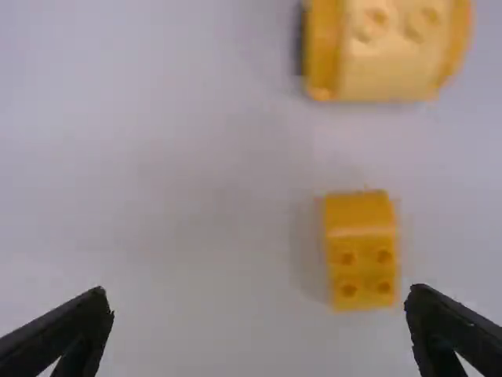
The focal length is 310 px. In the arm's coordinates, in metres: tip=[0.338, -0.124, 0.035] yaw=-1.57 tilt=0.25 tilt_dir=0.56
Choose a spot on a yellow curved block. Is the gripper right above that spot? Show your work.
Yellow curved block: pixel (373, 50)
Spot straight below the gripper: (276, 228)
Gap right in the picture: about 0.034 m
Gap up in the picture: about 0.077 m
Picture right, in the arm's axes = (cos(yaw), sin(yaw)) = (cos(-1.57), sin(-1.57)) = (0.001, -1.000)
Picture up, in the arm's axes = (-sin(yaw), cos(yaw)) = (1.000, 0.001)
Move = gap right * picture right + gap up * picture up = 0.034 * (0.001, -1.000) + 0.077 * (1.000, 0.001) = (0.077, -0.034) m
New position = tip + move = (0.338, -0.124) + (0.077, -0.034) = (0.415, -0.158) m
Distance to move = sqrt(0.077^2 + (-0.034)^2) = 0.084 m
Lined up (within 0.02 m)? 0.084 >= 0.02, so no
